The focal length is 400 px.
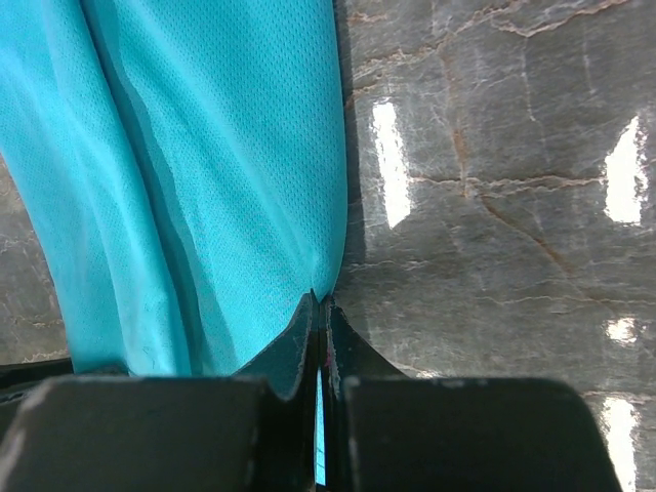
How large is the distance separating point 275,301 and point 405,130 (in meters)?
0.085

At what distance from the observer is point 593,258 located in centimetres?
10.8

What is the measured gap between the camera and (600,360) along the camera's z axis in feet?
0.384

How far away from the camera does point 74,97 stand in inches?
6.69

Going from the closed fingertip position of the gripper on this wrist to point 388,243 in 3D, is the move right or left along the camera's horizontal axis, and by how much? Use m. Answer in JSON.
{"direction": "right", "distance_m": 0.023}

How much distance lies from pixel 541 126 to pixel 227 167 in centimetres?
10.6

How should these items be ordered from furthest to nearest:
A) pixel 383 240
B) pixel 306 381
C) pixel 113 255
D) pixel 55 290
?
pixel 55 290
pixel 113 255
pixel 383 240
pixel 306 381

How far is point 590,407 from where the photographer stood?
4.84 inches

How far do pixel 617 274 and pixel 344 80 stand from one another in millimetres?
95

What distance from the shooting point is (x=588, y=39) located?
9.3 cm

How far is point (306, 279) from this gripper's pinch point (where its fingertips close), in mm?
10

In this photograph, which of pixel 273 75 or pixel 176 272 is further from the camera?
pixel 176 272

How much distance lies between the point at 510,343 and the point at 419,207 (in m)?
0.053

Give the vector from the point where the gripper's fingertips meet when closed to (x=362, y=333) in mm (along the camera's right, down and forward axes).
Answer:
(16, 13, 5)

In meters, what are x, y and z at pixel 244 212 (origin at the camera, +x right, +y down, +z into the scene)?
(-0.032, -0.013, 0.156)

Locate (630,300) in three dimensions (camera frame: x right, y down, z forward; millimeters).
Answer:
(83, 15, 108)

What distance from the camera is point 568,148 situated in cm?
10.2

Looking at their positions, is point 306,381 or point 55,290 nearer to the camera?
point 306,381

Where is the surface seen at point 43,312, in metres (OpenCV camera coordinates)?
(-0.199, 0.046, 0.279)

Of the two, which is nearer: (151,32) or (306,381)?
(306,381)

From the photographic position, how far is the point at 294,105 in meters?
0.129

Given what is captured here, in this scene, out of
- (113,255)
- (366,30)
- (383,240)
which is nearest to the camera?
(366,30)

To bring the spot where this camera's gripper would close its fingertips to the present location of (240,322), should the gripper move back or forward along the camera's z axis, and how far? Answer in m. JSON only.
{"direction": "forward", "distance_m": 0.031}

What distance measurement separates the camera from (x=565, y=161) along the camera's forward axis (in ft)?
0.340

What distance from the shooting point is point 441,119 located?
0.114 meters

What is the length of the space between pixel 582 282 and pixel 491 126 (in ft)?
0.167

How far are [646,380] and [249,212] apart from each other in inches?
5.43
